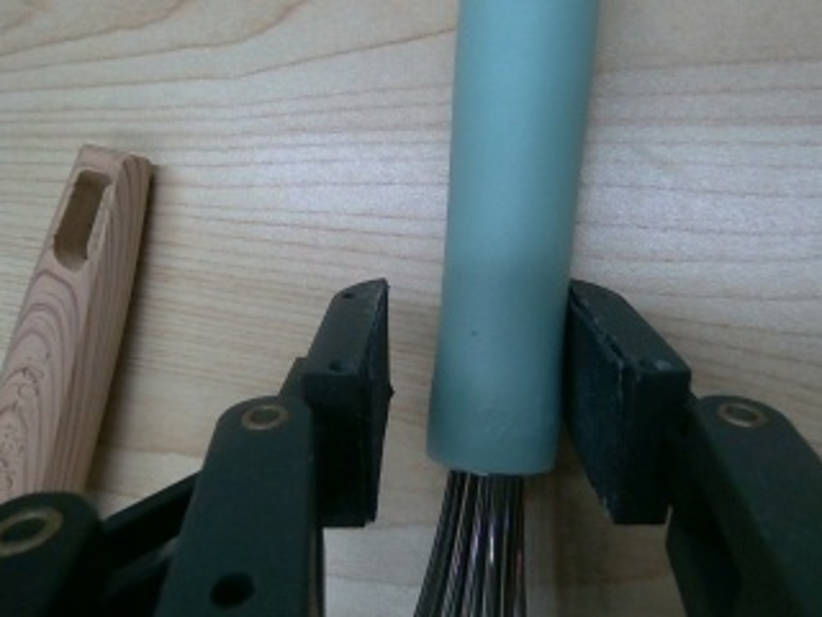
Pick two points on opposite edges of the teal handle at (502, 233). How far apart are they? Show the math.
Real size: about 1.9 cm
Edges: (449, 229), (572, 240)
Size in pixels = sqrt((572 - 449)^2 + (240 - 229)^2) = 123 px
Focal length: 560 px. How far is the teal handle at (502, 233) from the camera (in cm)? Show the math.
Distance = focal length * real size / size in pixels = 560 * 1.9 / 123 = 8.7 cm
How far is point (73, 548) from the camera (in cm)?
5.3
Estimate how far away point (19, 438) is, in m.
0.120
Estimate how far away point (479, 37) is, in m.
0.083
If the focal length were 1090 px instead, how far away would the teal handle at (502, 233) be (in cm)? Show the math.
Distance = focal length * real size / size in pixels = 1090 * 1.9 / 123 = 16.8 cm
